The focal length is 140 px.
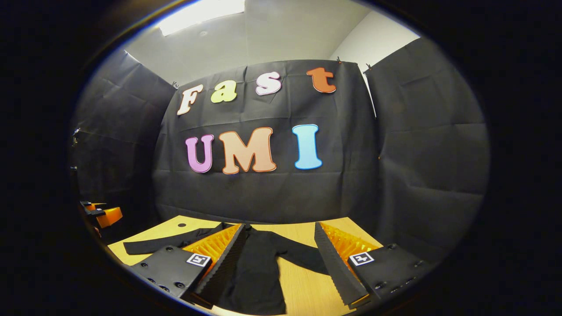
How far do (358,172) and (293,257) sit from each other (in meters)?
0.673

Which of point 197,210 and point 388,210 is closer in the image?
point 388,210

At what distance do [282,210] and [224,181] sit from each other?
1.411 ft

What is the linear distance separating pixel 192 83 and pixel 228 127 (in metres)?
0.740

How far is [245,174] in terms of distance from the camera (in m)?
0.886

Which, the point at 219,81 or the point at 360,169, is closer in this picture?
the point at 360,169

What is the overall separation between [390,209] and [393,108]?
2.510 feet

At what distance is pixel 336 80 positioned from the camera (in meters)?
0.826

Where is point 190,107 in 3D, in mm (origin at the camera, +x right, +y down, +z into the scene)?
(-753, -623, 950)

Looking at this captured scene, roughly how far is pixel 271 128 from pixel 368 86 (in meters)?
0.902

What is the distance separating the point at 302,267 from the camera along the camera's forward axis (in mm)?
367

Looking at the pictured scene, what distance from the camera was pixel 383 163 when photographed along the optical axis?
786mm

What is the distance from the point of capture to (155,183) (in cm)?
96.3

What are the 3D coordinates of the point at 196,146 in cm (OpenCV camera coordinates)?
(-61.4, -21.1, 93.9)

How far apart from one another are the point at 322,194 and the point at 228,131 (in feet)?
2.490

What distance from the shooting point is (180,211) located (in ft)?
3.080

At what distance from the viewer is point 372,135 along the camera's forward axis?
79.6cm

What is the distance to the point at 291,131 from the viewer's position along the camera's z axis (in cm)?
85.7

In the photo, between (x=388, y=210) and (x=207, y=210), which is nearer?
(x=388, y=210)

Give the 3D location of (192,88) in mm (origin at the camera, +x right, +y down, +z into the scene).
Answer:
(-782, -857, 937)

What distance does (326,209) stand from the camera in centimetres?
81.4
